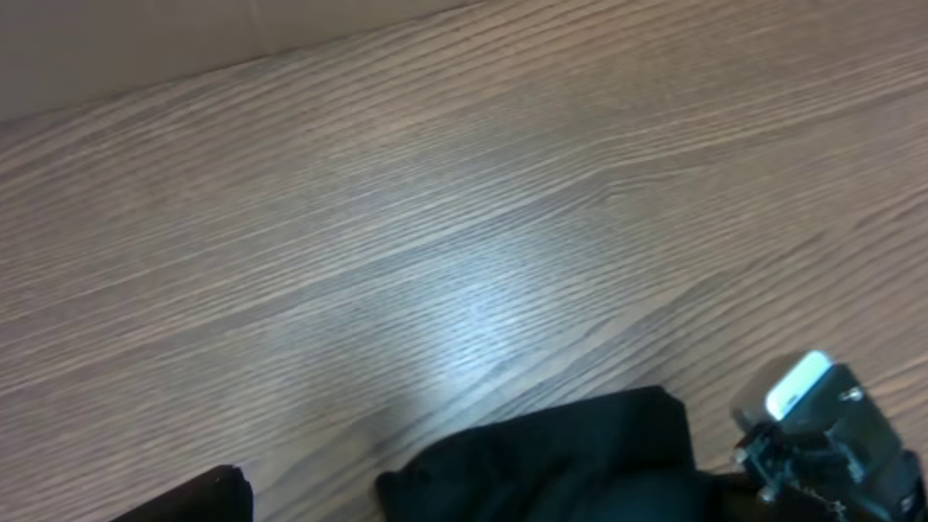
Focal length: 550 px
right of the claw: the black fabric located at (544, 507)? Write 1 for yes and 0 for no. 1
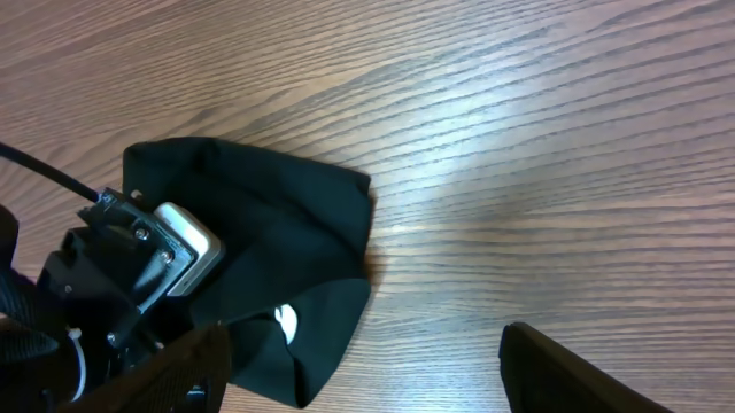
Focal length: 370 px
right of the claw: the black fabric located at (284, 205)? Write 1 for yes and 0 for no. 0
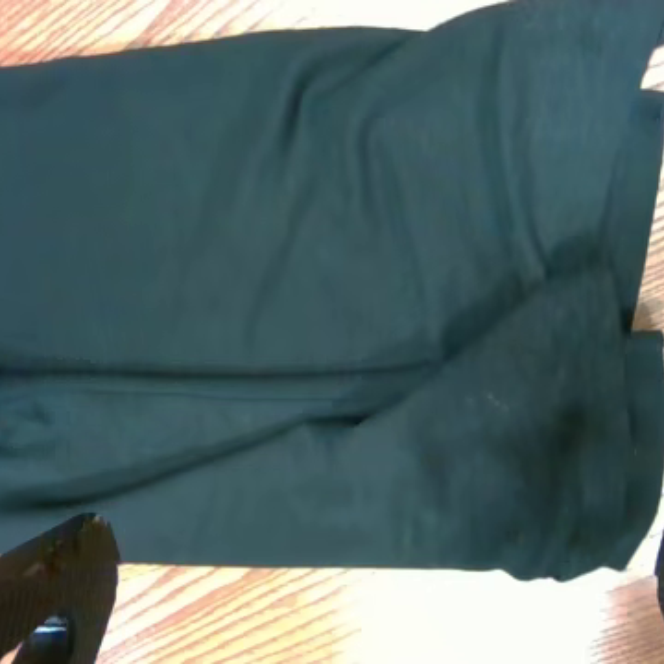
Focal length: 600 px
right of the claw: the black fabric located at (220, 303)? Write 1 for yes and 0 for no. 0
